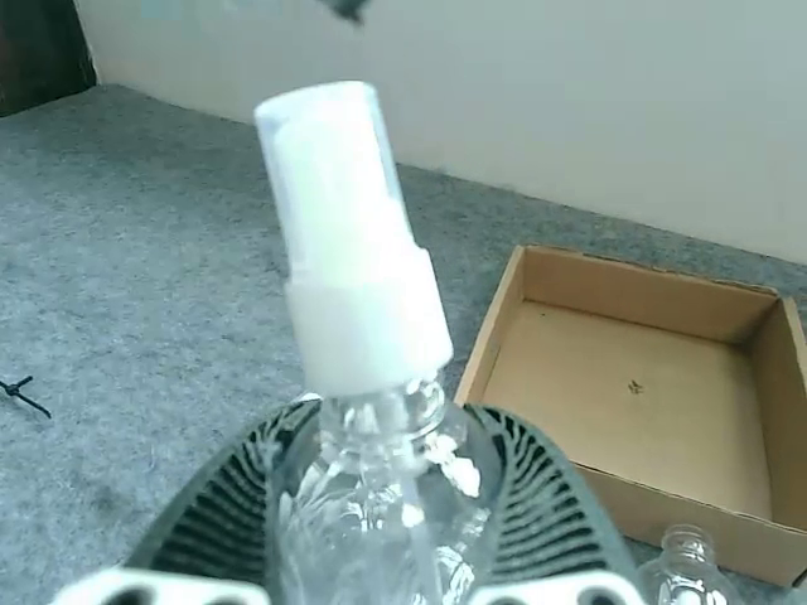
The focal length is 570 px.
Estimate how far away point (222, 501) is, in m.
0.089
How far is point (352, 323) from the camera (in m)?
0.084
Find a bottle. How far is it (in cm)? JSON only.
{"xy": [685, 576], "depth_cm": 20.5}
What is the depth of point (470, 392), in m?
0.265
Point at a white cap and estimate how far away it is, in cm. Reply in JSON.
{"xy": [366, 308], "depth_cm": 8.4}
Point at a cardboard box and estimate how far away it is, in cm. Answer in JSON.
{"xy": [662, 377], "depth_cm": 32.2}
